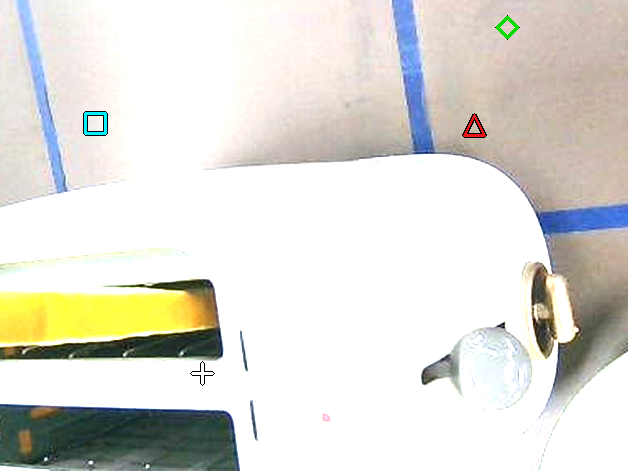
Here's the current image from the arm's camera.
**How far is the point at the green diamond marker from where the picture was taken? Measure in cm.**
33.1 centimeters

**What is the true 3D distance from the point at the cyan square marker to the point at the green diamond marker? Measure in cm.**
25.4 centimeters

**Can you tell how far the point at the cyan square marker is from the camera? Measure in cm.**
46.4 centimeters

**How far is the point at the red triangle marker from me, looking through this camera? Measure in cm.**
34.6 centimeters

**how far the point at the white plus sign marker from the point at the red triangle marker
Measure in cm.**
18.0 centimeters

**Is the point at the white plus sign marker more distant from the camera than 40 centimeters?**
no

